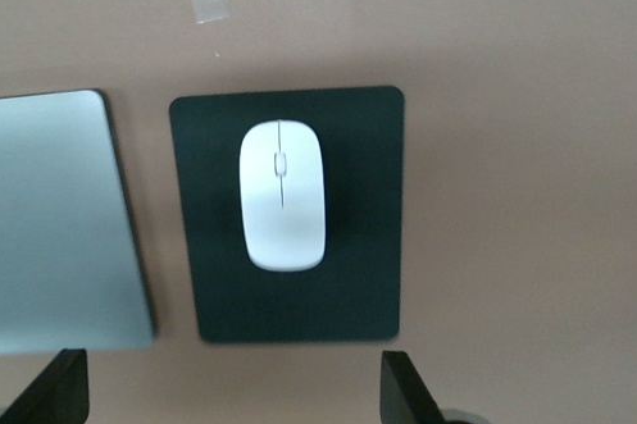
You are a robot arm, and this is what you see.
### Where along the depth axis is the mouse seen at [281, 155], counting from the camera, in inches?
13.7in from the camera.

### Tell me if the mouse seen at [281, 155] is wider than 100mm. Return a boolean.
false

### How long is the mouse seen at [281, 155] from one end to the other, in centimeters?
around 11.3cm

